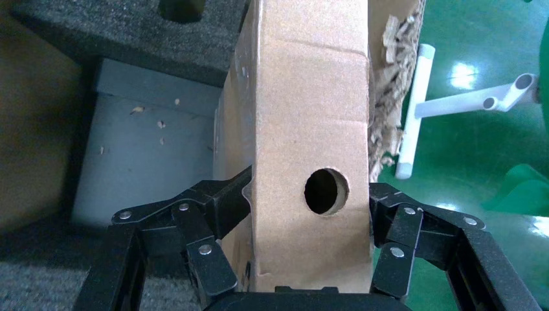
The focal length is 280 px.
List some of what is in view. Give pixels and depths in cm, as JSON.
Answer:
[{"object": "box", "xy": [311, 116], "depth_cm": 11.9}]

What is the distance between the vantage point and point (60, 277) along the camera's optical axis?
0.840ft

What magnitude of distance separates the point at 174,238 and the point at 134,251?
0.046 feet

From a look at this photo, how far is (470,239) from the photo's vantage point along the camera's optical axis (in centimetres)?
9.4

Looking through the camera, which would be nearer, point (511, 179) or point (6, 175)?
point (6, 175)

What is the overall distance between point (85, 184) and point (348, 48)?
364 millimetres

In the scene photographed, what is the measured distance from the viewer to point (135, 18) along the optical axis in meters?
0.28

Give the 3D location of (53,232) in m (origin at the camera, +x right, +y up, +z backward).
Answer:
(-0.263, -0.087, -0.330)

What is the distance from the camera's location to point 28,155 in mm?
295

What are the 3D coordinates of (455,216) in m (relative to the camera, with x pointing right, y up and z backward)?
(0.069, -0.022, -0.107)

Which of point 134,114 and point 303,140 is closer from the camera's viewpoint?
point 303,140

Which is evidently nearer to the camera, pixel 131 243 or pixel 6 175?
pixel 131 243

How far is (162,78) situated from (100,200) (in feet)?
0.57

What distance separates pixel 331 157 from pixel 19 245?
1.109 feet

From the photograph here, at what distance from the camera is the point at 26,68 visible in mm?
276

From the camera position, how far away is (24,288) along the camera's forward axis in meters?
0.25

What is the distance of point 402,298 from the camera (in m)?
0.07

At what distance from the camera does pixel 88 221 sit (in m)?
0.35
